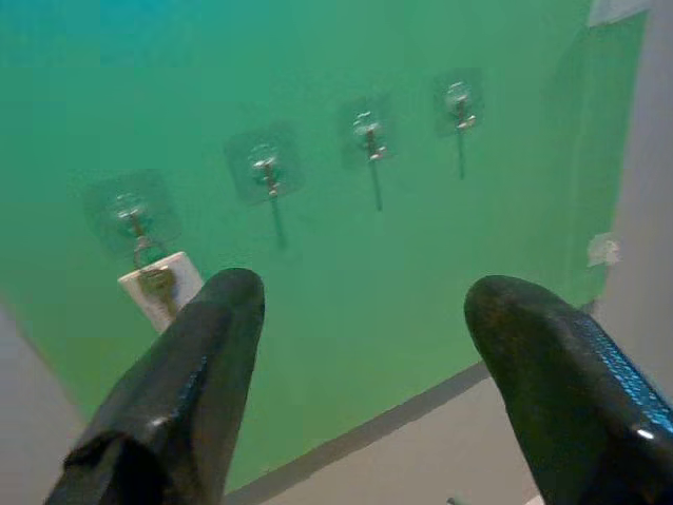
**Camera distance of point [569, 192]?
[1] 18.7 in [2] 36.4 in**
1

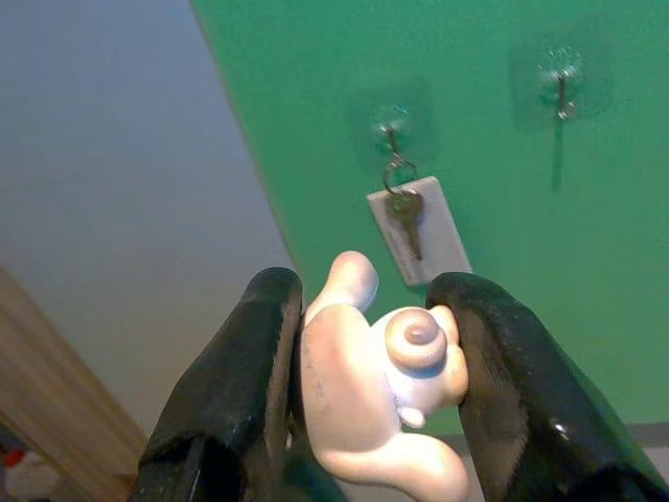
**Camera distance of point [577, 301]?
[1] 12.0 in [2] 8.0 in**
1

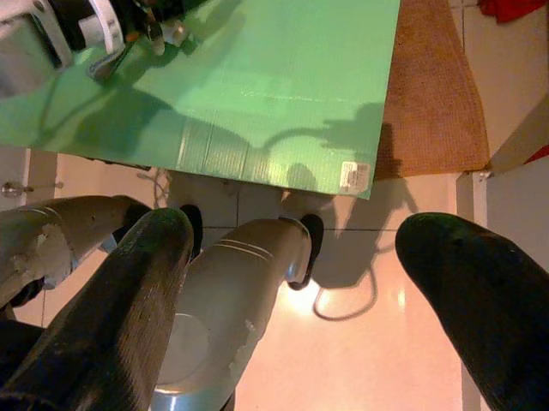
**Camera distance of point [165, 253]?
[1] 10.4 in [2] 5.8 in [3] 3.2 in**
3

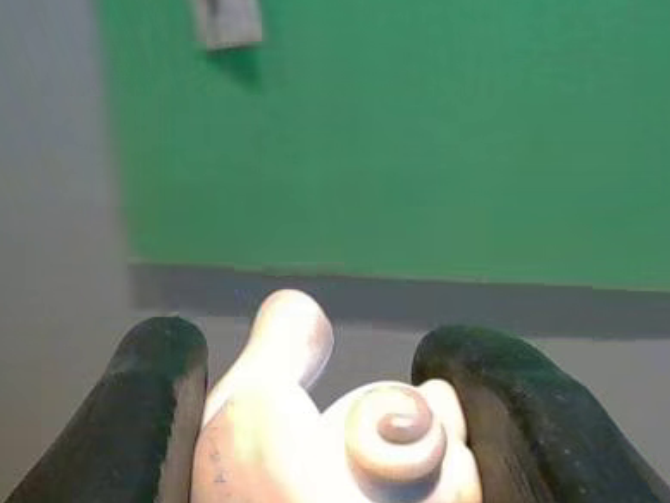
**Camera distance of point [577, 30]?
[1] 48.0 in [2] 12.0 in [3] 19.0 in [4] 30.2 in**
3

